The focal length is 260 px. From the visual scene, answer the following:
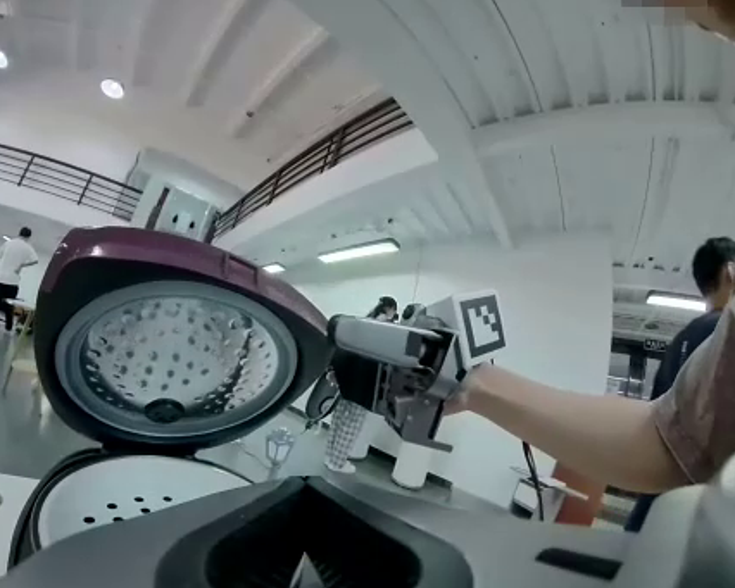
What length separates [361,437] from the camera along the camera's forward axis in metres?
2.379

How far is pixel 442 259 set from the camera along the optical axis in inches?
121.44

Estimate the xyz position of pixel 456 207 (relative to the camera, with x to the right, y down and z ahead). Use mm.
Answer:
(878, -851, 2628)

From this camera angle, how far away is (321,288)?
409.1cm

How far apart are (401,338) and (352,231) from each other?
3.312 meters

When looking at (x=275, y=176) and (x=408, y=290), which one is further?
(x=275, y=176)

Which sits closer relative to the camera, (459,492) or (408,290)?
(459,492)

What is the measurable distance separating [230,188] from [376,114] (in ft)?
16.797

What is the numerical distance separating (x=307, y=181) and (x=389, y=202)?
0.998m

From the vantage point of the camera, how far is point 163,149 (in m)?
4.937

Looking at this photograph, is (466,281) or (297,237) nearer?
(466,281)

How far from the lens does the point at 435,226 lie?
3010 millimetres

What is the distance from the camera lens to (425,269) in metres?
3.159

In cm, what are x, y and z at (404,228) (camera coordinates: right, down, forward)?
(43.8, -76.2, 314.0)

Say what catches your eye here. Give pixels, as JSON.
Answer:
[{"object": "lid", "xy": [180, 342]}]

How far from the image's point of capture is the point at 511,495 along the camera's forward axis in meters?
1.734

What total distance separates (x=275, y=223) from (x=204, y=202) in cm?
513.8

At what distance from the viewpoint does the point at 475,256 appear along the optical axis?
286.9 cm
